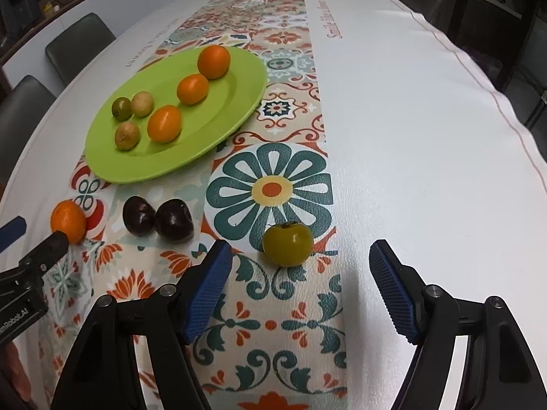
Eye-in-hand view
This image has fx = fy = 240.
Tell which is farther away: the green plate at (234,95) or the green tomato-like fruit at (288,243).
the green plate

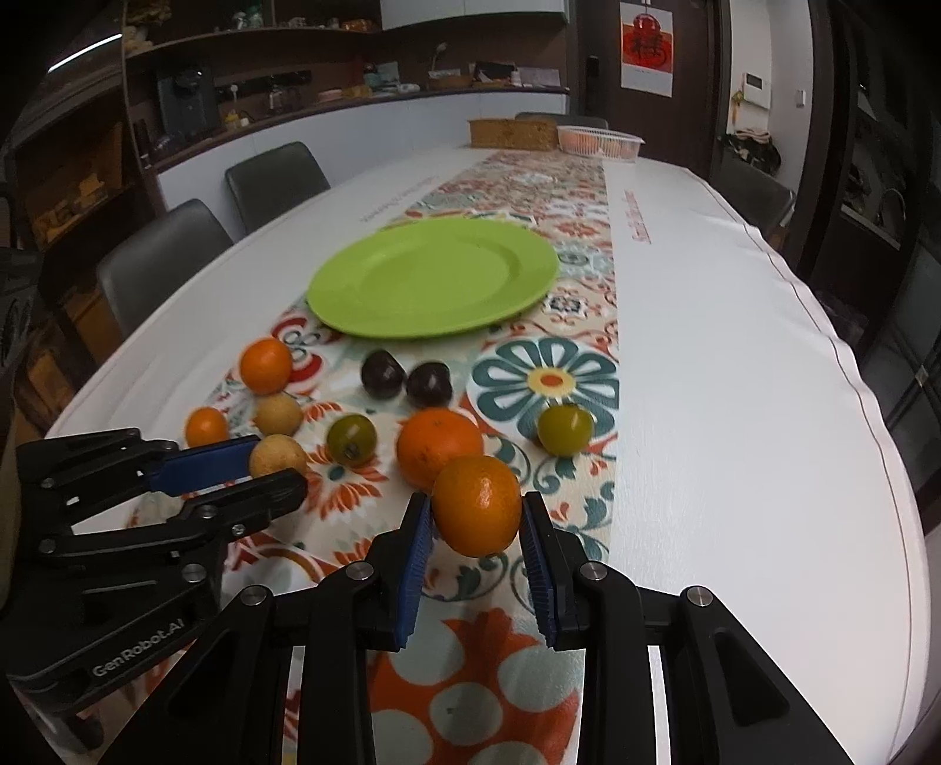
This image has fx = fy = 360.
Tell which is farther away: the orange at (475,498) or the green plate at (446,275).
the green plate

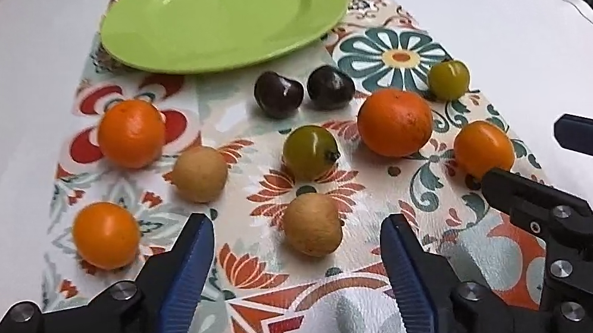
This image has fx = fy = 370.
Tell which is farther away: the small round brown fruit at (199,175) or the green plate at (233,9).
the green plate

